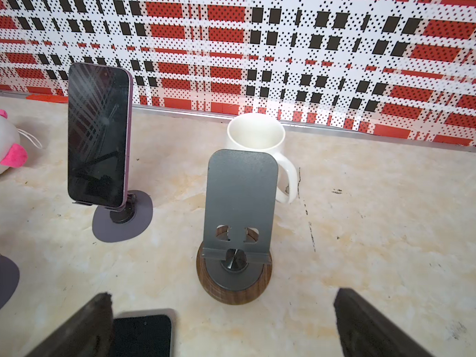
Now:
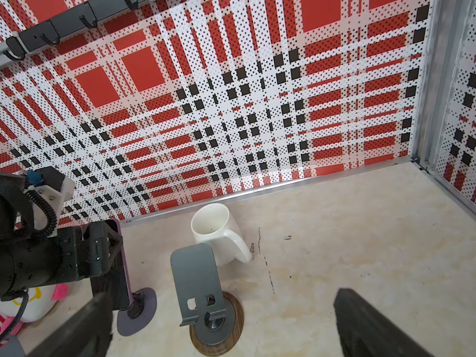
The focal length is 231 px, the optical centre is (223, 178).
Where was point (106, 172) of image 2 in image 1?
[109, 22]
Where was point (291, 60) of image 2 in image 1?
out of view
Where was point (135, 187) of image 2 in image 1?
[144, 62]
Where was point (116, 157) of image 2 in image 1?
[130, 2]
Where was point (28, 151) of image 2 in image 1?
out of view
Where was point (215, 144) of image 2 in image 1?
[272, 41]
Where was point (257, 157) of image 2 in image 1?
[315, 82]
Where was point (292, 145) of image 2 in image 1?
[365, 84]
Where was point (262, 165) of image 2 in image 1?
[315, 96]
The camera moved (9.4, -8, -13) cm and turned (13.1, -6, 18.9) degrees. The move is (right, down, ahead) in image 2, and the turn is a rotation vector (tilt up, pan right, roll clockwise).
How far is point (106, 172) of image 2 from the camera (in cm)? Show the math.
Same point in image 1: (109, 22)
Lens distortion: small, but non-square pixels can throw off triangulation
Depth ≈ 64.7 cm
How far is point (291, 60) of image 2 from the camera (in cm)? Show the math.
Same point in image 1: out of view, so can't triangulate
Depth ≈ 47.1 cm
